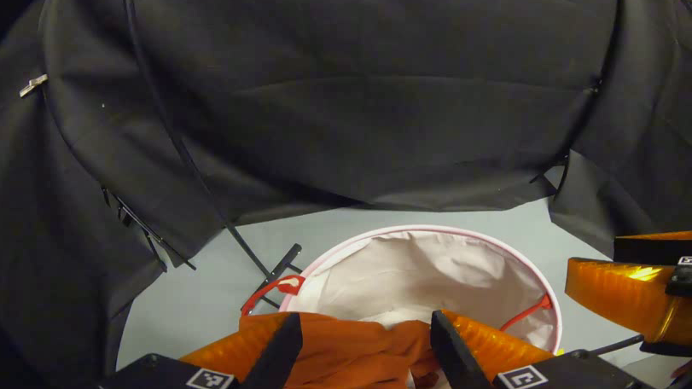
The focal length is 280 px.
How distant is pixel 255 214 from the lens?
906 millimetres

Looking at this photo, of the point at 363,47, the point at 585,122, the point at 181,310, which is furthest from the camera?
the point at 181,310

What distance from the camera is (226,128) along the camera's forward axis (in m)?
0.622

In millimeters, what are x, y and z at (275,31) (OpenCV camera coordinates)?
(-152, -377, 454)

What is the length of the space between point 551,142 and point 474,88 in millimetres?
393

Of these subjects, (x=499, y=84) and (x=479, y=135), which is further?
(x=479, y=135)

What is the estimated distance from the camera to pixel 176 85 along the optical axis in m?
0.503

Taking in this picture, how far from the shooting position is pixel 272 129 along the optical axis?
0.640 metres

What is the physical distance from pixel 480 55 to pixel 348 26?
30.2cm

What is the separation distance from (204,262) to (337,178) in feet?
2.205

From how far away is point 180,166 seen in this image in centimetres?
71.0

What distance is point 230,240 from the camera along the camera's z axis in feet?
3.262

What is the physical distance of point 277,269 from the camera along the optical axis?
85.6cm

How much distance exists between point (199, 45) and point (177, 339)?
3.573 feet

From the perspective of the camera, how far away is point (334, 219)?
0.962m

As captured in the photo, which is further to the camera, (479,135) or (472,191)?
(472,191)

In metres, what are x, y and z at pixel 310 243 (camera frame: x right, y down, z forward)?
(-0.125, 0.191, 0.920)
